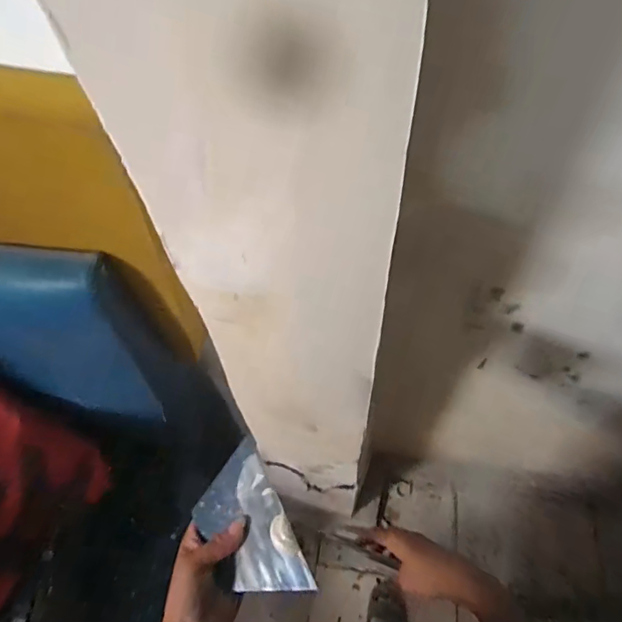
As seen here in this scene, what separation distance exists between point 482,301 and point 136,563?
2.447 ft

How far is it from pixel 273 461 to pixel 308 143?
0.81 metres

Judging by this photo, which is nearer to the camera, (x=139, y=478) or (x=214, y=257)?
(x=214, y=257)

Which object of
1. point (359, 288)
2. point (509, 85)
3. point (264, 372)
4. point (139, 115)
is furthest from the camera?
point (264, 372)

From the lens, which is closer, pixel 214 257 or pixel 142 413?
pixel 214 257

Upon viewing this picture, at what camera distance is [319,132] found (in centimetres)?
28.2

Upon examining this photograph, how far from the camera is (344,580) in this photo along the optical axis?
136.6 centimetres

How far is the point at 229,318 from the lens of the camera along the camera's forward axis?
51.1 cm

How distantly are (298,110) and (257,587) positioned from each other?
1.316 feet

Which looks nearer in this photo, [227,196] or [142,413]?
[227,196]

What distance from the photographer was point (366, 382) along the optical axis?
0.57 meters

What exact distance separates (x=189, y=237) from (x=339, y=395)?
31.9 cm

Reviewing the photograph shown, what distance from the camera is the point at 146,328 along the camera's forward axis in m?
0.80

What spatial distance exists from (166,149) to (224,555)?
355 millimetres

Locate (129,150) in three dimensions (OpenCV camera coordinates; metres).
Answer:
(-0.123, -0.109, 0.326)

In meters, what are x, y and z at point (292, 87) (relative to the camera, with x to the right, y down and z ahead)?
(-0.011, -0.124, 0.267)

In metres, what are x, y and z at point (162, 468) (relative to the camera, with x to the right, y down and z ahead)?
(-0.275, 0.291, 0.888)

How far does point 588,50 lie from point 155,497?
0.91m

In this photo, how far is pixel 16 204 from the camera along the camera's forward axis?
2.069 ft

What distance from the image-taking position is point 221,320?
20.35 inches

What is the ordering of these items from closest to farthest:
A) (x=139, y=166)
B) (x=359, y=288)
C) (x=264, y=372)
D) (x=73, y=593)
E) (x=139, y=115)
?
(x=139, y=115)
(x=139, y=166)
(x=359, y=288)
(x=264, y=372)
(x=73, y=593)

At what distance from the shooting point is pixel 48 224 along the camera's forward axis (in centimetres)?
68.4

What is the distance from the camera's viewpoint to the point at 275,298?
46.6 centimetres
